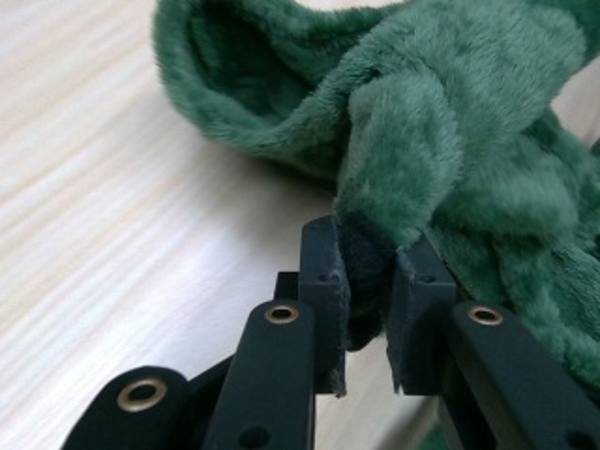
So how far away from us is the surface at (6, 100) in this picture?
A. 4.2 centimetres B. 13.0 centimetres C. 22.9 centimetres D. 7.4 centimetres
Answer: C.
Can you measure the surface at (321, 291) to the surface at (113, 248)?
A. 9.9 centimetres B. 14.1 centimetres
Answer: B.
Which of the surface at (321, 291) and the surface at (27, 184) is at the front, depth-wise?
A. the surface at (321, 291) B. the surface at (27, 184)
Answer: A.
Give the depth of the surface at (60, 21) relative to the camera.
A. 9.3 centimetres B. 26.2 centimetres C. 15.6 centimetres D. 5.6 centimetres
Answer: B.
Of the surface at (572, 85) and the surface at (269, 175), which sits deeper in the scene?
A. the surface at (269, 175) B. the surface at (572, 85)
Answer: B.
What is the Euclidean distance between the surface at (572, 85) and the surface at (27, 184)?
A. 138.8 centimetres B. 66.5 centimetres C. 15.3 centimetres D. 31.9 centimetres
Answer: D.
